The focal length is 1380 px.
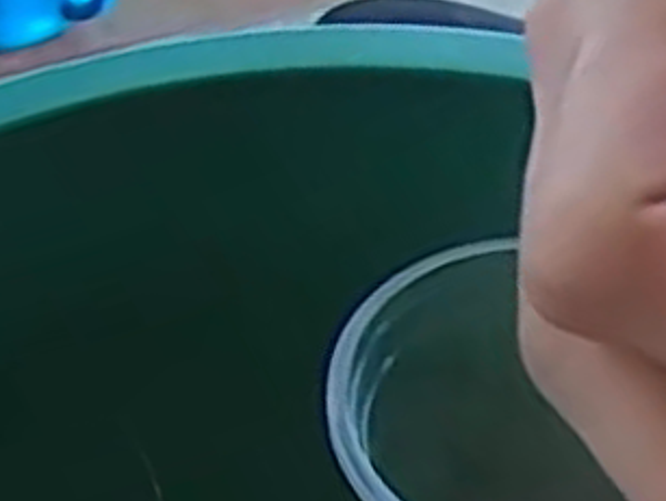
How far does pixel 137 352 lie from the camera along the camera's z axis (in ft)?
1.215

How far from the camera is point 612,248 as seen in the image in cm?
14.7

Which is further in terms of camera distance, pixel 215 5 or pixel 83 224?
pixel 215 5

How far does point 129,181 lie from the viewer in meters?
0.341

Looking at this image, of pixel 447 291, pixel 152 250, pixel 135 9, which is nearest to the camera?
pixel 447 291

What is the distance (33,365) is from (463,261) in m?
0.117

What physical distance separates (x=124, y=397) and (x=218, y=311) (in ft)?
0.112

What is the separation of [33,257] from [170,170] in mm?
40

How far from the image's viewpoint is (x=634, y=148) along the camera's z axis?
15.1cm

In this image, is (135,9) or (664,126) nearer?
(664,126)

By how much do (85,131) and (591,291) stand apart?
0.660ft

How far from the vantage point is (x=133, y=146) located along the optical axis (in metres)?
0.334

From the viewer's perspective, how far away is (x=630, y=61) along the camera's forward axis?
15.8 centimetres

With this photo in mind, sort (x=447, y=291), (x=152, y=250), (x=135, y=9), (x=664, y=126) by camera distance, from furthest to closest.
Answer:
(x=135, y=9) > (x=152, y=250) > (x=447, y=291) > (x=664, y=126)

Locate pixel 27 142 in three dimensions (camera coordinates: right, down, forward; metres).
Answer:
(-0.071, -0.025, 0.323)

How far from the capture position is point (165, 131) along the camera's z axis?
33.4 centimetres

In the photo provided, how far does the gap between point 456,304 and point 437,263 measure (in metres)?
0.012

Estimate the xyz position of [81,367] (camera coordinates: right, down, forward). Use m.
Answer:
(-0.066, 0.031, 0.366)

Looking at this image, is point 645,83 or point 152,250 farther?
point 152,250

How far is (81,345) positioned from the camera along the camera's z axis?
36.3cm

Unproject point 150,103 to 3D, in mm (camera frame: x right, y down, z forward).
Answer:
(-43, -35, 329)

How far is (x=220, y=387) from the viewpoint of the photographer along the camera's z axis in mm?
384

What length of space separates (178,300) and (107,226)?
0.032 meters
